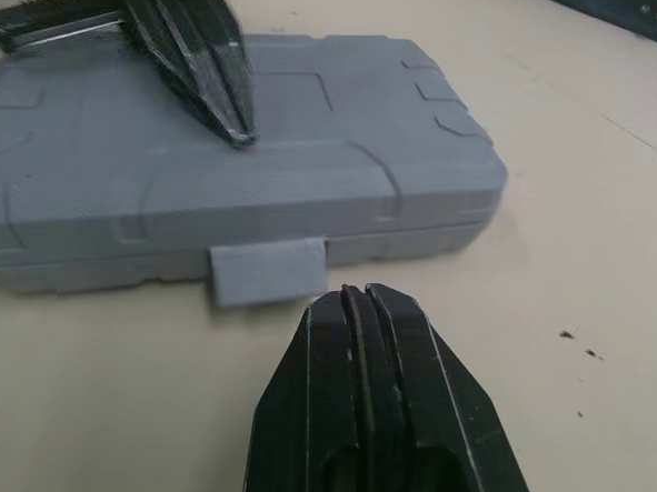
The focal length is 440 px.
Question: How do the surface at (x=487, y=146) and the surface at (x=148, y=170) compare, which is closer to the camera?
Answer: the surface at (x=148, y=170)

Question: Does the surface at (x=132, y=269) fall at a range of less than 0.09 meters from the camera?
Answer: no

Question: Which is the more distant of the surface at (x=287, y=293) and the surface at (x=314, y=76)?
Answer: the surface at (x=314, y=76)

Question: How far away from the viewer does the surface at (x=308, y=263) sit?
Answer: 0.15 meters

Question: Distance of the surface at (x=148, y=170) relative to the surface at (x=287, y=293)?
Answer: 0.06 meters

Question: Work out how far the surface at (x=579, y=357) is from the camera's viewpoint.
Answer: 0.16 meters

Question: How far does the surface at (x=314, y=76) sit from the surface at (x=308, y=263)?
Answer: 0.09 meters

